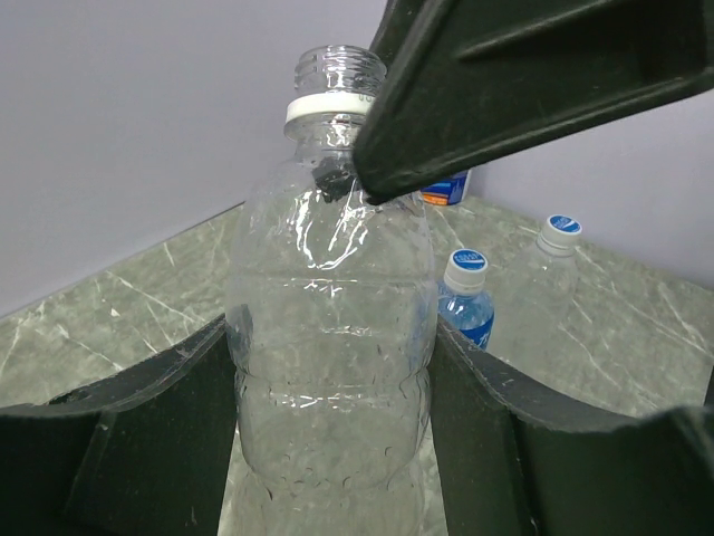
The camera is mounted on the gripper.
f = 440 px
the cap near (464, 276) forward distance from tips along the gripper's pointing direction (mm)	126
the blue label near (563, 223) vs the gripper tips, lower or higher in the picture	higher
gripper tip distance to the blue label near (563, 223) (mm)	291
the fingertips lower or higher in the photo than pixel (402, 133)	lower
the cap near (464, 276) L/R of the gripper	right
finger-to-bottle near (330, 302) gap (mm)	49
